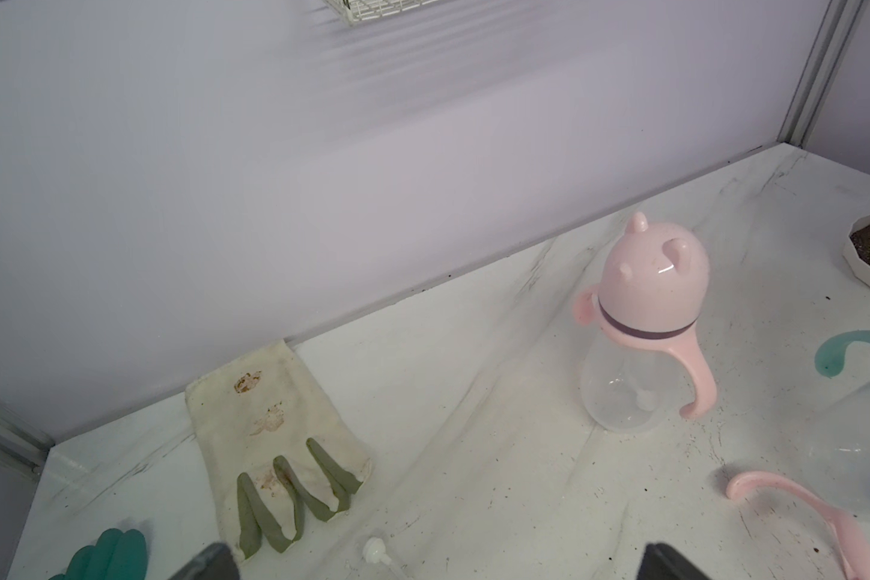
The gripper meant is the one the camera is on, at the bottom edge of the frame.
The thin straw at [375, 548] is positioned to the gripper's left.
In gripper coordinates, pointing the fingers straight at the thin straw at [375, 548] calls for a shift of 5.7 centimetres to the left and 20.7 centimetres down.
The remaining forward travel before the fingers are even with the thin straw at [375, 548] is 16.1 centimetres.
